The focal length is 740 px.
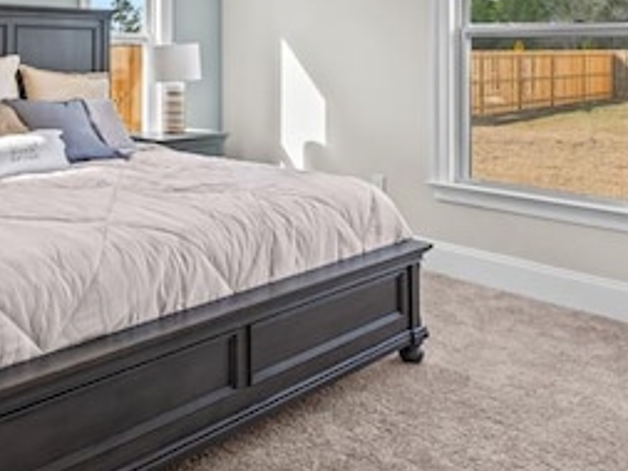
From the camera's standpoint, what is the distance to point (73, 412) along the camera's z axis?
1846mm

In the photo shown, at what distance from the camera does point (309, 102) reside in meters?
4.94

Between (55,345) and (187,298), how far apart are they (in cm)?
46

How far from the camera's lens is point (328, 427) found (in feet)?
8.57

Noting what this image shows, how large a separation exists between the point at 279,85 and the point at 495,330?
2.28 m

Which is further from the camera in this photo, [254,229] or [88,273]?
[254,229]

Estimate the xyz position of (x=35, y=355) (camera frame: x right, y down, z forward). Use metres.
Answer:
(-0.67, 0.29, 1.76)

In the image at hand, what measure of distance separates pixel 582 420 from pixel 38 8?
10.7ft

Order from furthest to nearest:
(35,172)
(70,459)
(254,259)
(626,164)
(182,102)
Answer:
(182,102), (626,164), (35,172), (254,259), (70,459)

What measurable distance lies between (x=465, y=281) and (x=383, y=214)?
154 cm

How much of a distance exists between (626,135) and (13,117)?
116 inches

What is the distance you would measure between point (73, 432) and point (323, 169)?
10.8 ft

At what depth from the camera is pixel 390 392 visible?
2913 mm

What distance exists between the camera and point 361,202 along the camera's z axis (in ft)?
9.59

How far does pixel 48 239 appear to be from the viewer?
6.31ft

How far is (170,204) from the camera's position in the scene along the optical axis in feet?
8.01

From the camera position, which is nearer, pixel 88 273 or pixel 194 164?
pixel 88 273

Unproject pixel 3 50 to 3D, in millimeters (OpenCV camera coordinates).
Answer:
(-1718, -1017, 3789)

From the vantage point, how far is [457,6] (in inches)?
168

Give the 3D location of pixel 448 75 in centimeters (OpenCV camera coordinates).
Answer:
(73, -92, 432)

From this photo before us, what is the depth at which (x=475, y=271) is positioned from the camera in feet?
14.4

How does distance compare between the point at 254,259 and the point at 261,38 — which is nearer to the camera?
the point at 254,259

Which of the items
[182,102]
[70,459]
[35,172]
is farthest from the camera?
[182,102]
